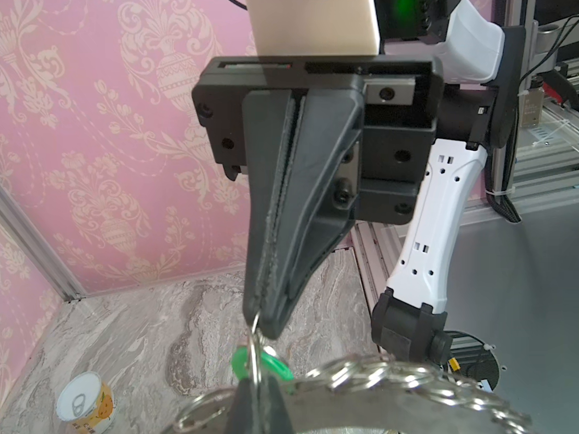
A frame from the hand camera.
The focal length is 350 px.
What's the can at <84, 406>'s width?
The can at <84, 406>: about 9.2 cm.

